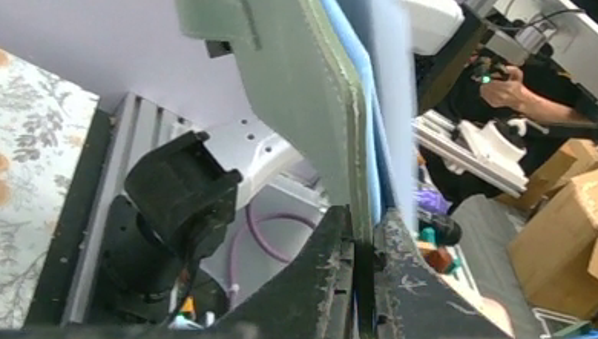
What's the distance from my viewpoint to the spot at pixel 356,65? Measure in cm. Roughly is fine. 12
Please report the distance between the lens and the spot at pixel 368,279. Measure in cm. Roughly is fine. 13
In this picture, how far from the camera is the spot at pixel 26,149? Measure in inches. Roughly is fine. 27
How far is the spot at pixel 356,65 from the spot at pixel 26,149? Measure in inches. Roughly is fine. 24
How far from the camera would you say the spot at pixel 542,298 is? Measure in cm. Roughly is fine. 315
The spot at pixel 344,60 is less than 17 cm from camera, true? Yes
